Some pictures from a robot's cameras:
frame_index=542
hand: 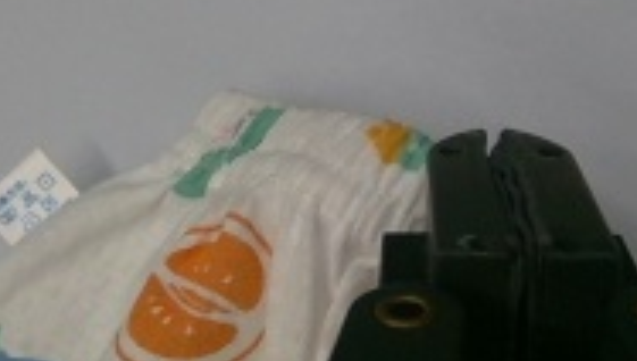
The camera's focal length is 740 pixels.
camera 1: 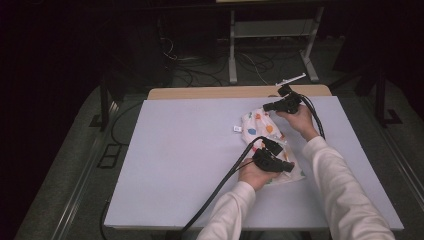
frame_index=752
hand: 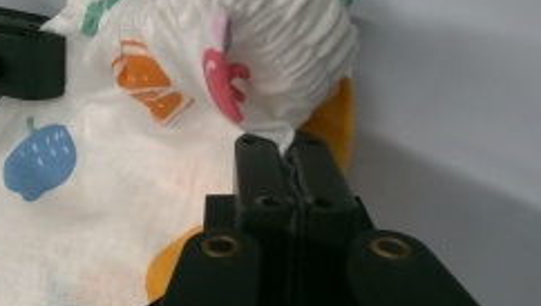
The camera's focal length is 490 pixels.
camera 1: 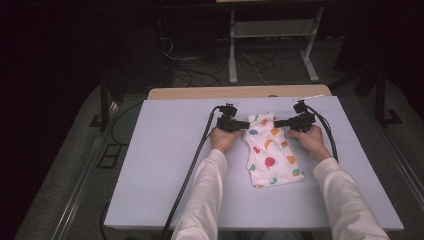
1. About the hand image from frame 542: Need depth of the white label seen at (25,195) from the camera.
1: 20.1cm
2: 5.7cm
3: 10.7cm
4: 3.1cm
1: 20.1cm
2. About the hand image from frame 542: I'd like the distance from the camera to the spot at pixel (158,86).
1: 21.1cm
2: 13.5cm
1: 21.1cm
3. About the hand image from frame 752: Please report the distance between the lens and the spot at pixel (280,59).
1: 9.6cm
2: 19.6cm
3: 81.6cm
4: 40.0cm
1: 9.6cm
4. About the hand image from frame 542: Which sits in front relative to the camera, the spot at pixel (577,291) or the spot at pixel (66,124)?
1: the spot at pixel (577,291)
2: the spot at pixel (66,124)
1: the spot at pixel (577,291)
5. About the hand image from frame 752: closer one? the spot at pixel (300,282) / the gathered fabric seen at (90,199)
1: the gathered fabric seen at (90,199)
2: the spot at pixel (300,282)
2: the spot at pixel (300,282)
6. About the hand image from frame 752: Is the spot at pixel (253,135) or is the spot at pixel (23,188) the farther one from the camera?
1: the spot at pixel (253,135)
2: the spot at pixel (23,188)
2: the spot at pixel (23,188)
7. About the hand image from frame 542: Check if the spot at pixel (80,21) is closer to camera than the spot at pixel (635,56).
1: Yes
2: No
2: No
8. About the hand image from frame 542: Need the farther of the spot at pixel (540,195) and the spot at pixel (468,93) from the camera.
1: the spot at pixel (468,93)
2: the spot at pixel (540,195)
1: the spot at pixel (468,93)
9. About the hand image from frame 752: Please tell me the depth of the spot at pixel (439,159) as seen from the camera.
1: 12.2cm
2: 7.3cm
1: 12.2cm
